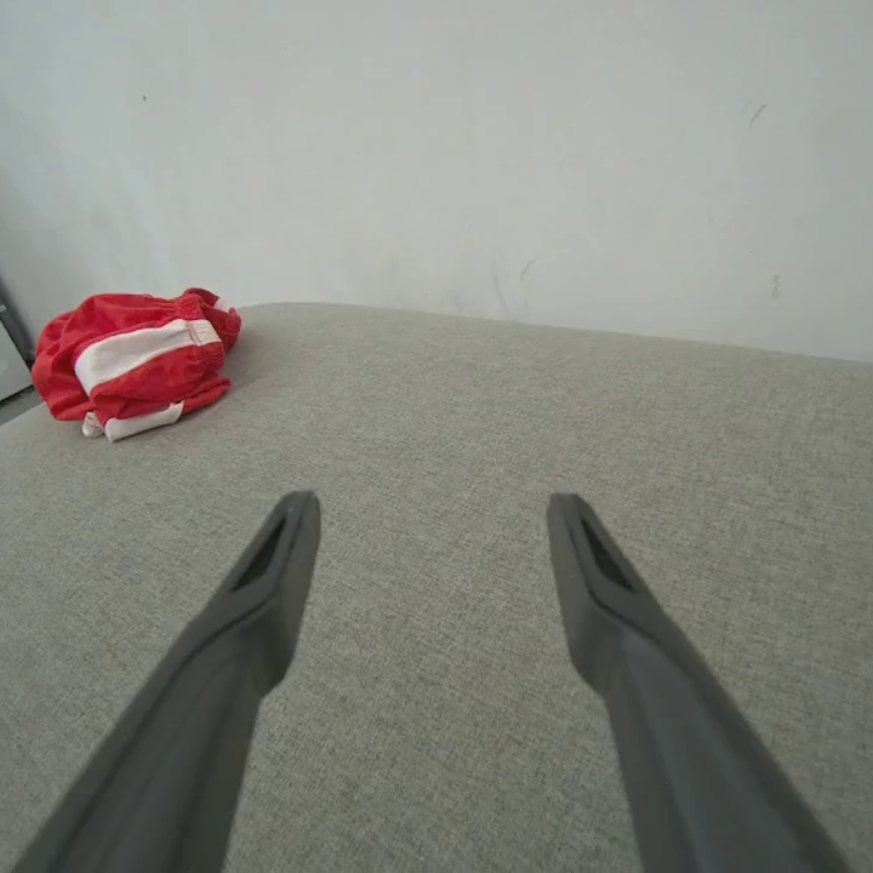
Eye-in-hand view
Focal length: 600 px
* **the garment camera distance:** 386mm
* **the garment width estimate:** 130mm
